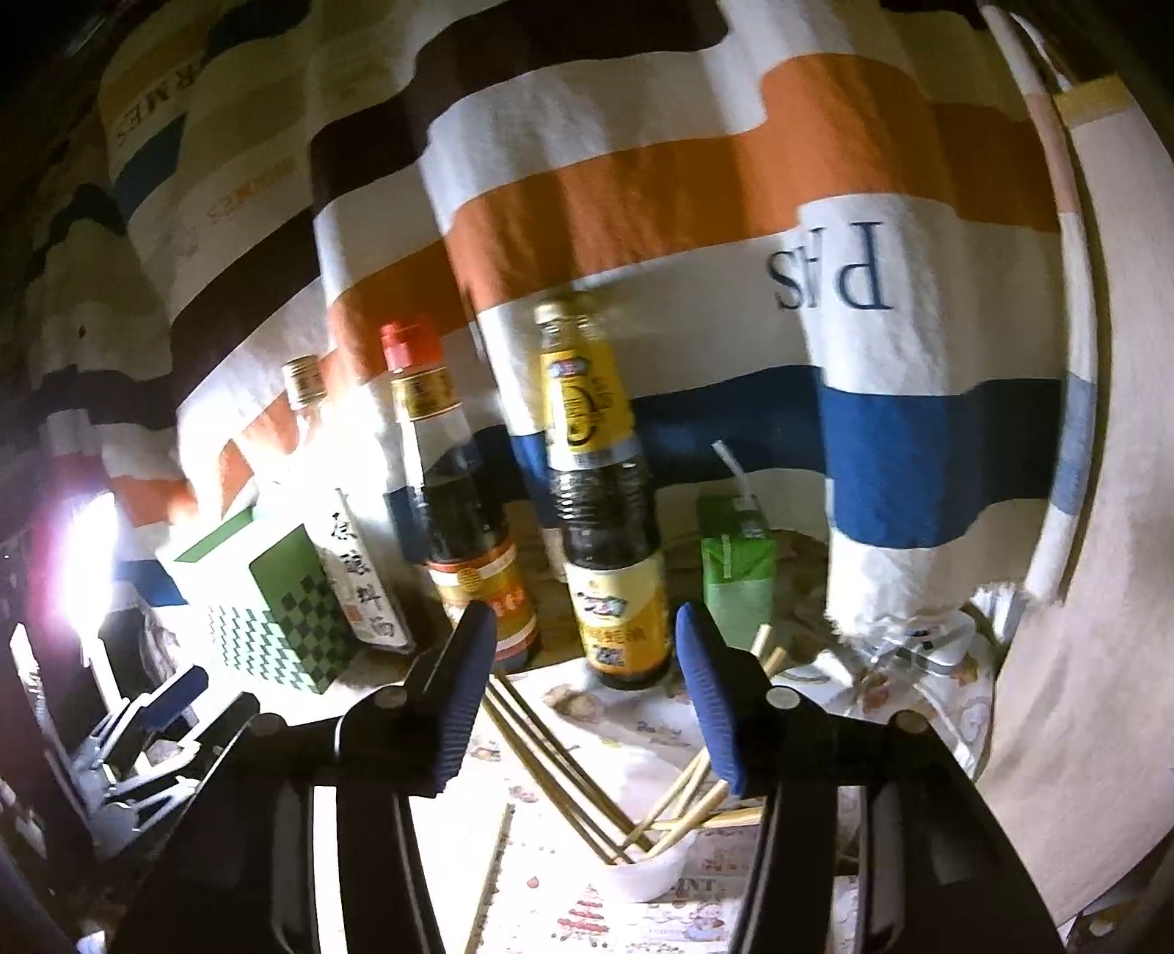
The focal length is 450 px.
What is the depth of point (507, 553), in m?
0.306
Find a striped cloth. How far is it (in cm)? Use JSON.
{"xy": [661, 184], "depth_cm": 20.0}
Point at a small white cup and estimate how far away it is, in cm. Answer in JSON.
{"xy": [646, 870], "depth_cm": 20.0}
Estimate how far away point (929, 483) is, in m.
0.145
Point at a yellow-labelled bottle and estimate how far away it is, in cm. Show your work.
Location: (602, 514)
Edges: (554, 500), (651, 482)
Apparent size = √((651 - 554)² + (500 - 482)²) = 99 px
Actual size ≈ 5.4 cm
Depth = focal length × actual size / apparent size = 450 × 5.4 / 99 = 24.5 cm
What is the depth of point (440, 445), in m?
0.273
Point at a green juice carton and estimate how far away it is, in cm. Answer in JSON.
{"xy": [734, 566], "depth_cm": 24.0}
